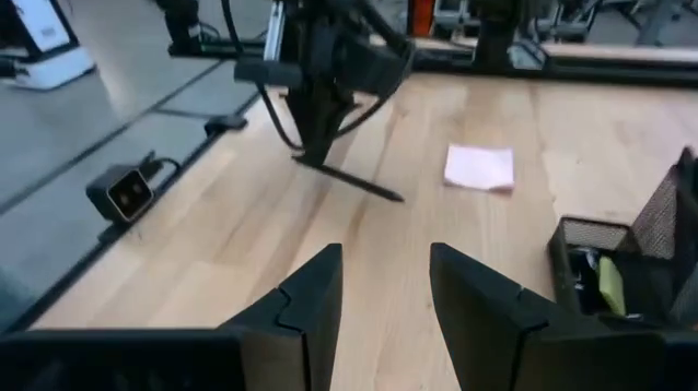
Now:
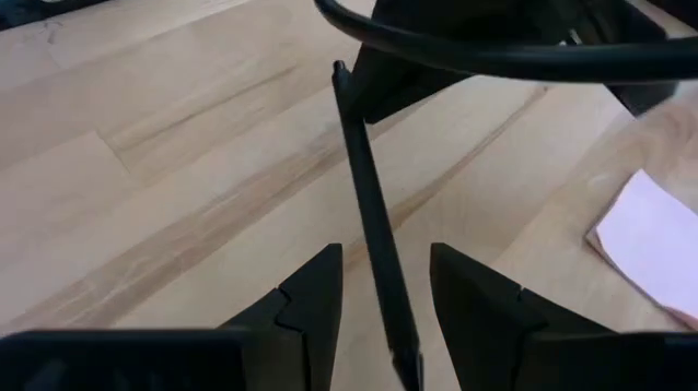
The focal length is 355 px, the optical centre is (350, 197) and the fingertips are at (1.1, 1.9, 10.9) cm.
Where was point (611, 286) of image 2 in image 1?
[464, 194]
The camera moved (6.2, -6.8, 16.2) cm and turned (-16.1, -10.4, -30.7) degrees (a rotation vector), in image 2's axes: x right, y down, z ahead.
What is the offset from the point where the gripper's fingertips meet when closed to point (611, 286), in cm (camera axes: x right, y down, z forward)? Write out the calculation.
Match in image 1: (464, 194)
Lens distortion: small
Without the rotation = (464, 194) rotated by (16.1, 10.4, 30.7) degrees = (552, 176)
Parallax in y = 176 - 286 = -110 px
Pixels from centre = 176 - 197 = -21 px
Depth = (focal length × move down - pixels from centre × move ahead) / parallax = (355 × (-6.8) - (-21) × 16.2) / (-110) = (-2414 - (-340.2)) / (-110) = -2073.8 / (-110) = 18.9 cm
Right of the camera ≈ 14.1 cm
Down from the camera ≈ 4.8 cm
Offset = (right, down, depth) - fingertips = (14.1, 4.8, 18.9) - (1.1, 1.9, 10.9) = (13.0, 2.9, 8.0) cm
Would closing now pinch that exact spot? no
